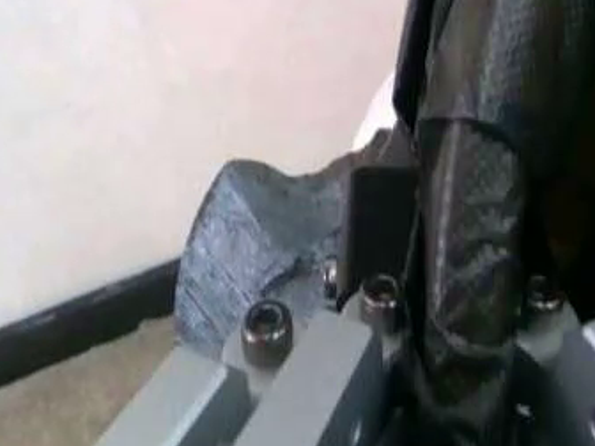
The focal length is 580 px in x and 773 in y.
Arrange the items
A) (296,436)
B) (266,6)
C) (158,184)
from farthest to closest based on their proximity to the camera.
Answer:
(158,184) → (266,6) → (296,436)

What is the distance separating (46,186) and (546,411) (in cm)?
50.0

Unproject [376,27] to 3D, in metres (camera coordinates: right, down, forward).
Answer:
(0.073, -0.134, 0.509)

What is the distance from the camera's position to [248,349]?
3.71 inches

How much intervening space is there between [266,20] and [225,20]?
0.111 feet

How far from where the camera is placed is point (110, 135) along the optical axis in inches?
19.95

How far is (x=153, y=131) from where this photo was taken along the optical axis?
514 mm

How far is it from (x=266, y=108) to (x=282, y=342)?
0.446 meters

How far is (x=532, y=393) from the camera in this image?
0.296 feet

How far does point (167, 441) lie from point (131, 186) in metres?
0.486

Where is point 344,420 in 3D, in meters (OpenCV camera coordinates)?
(0.007, 0.020, 0.078)

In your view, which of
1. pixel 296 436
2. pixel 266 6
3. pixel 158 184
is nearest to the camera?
pixel 296 436

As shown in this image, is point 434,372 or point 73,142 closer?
point 434,372

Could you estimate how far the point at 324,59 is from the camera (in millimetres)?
516

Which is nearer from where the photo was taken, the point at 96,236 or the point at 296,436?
the point at 296,436

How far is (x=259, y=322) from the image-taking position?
9.7 centimetres

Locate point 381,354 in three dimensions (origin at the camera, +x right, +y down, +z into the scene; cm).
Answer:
(1.3, 1.5, 8.9)

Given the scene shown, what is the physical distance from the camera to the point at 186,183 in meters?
0.553

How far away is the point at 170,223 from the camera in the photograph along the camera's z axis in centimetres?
57.4

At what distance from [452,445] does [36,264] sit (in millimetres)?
536

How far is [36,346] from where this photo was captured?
1.974 feet

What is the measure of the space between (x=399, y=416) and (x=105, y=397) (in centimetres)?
54.4

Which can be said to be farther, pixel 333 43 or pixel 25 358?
pixel 25 358
